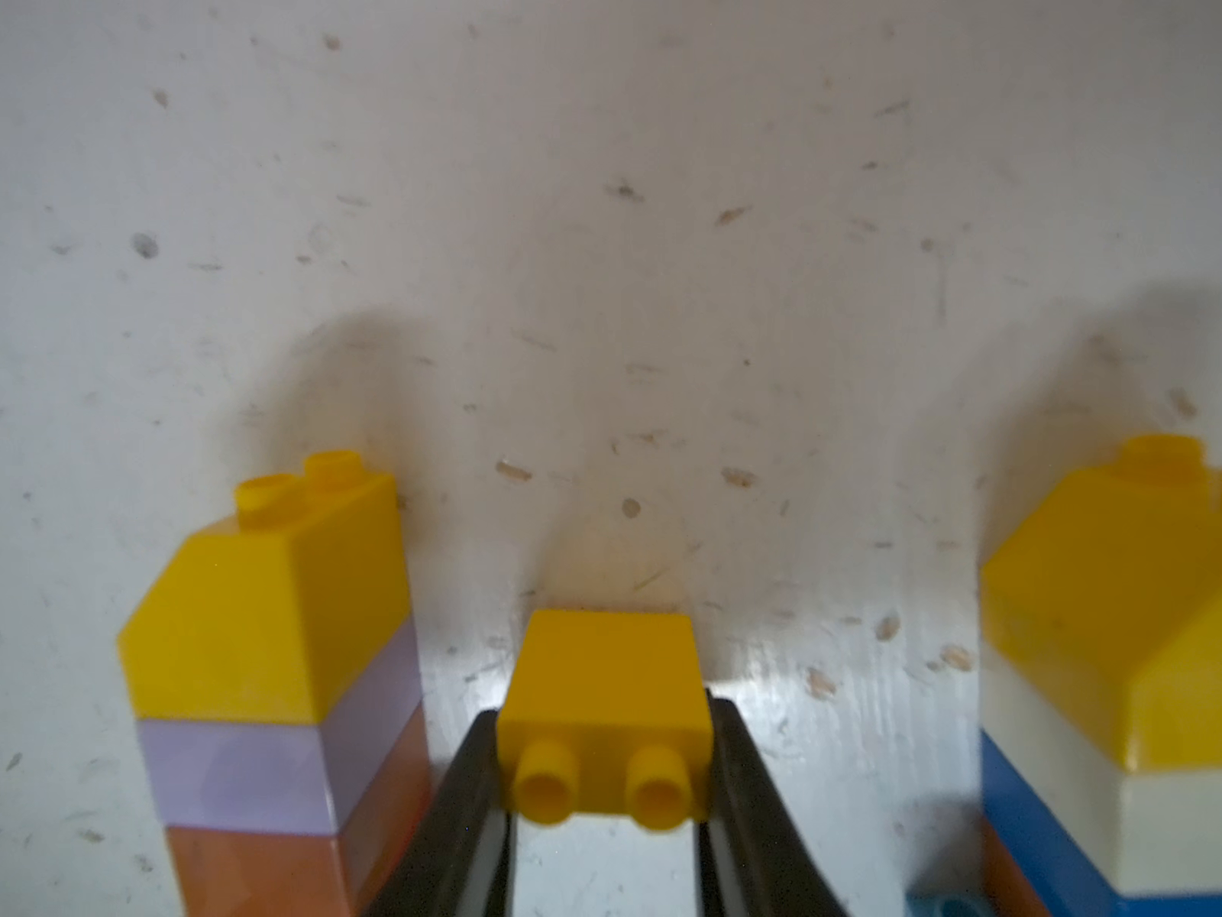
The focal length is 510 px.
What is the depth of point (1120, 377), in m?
0.091
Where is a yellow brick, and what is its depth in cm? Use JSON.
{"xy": [607, 717], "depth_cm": 7.6}
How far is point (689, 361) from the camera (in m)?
0.097
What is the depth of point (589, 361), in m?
0.098
